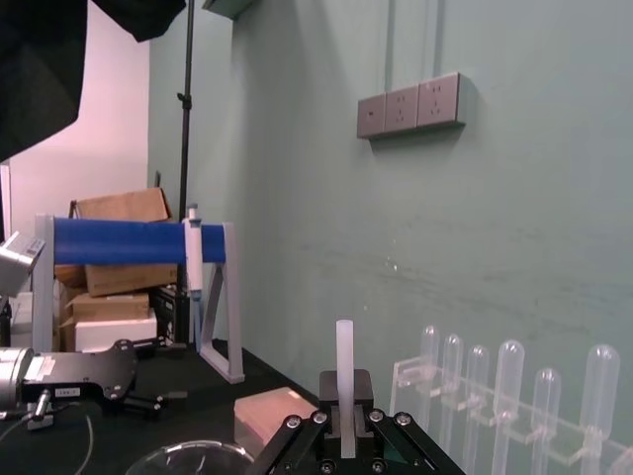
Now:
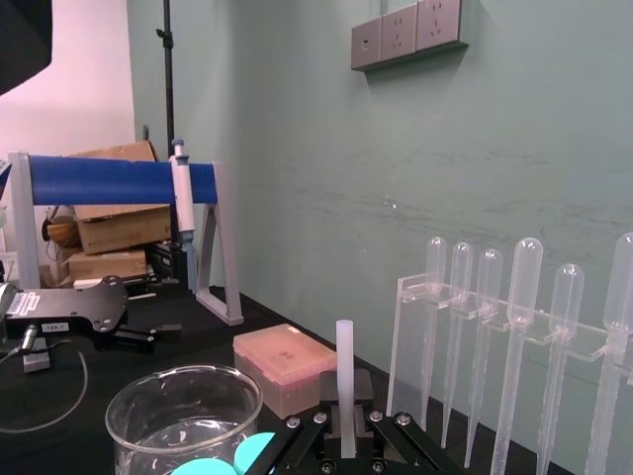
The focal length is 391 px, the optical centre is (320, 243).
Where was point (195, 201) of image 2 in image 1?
[204, 261]
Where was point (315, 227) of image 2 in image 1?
[317, 282]
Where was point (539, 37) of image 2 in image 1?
[530, 122]
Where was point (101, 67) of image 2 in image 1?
[120, 117]
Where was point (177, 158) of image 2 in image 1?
[190, 221]
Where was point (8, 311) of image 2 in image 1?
[25, 376]
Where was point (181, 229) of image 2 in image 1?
[190, 288]
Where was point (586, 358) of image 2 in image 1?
[565, 461]
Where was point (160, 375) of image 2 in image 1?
[167, 450]
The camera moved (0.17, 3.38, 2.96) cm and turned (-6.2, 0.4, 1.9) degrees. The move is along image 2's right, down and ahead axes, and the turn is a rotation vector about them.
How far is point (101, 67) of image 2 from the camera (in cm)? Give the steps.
Same point in image 1: (120, 117)
Lens distortion: small
With the camera's turn undone = (120, 117) rotated by (6.2, -0.4, -1.9) degrees = (103, 75)
Shift in y = 75 − 67 = 8 px, too small to triangulate
Estimated depth ≈ 222.2 cm
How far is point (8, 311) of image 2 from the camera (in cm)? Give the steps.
Same point in image 1: (25, 376)
Lens distortion: small
With the camera's turn undone = (25, 376) rotated by (6.2, -0.4, -1.9) degrees = (34, 340)
Shift in y = 340 − 311 = 29 px
Pixels from centre = 340 − 243 = 97 px
Depth = (focal length × move down − pixels from centre × move ahead) ÷ shift = (391 × 3.38 − 97 × 2.96) ÷ 29 = (1321.58 − 287.12) ÷ 29 = 1034.46 ÷ 29 = 35.7 cm
